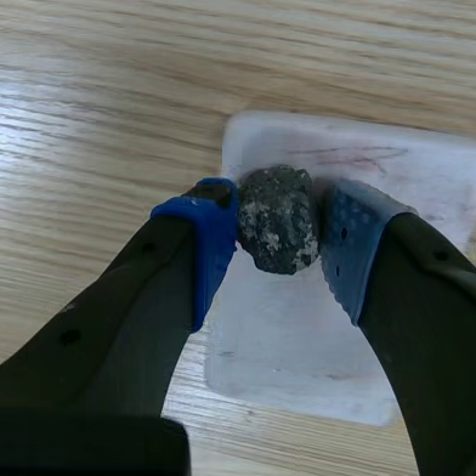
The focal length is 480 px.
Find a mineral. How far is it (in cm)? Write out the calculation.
Location: (278, 210)
Endpoints: (238, 220), (317, 220)
Apparent span = 317 - 238 = 79 px
Real span ≈ 2.1 cm
Distance from the camera = focal length * real span / apparent span = 480 * 2.1 / 79 = 12.8 cm
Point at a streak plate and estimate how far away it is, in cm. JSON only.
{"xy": [411, 177], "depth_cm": 11.9}
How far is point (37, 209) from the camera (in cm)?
15.1
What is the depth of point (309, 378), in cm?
15.2
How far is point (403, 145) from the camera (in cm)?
11.5
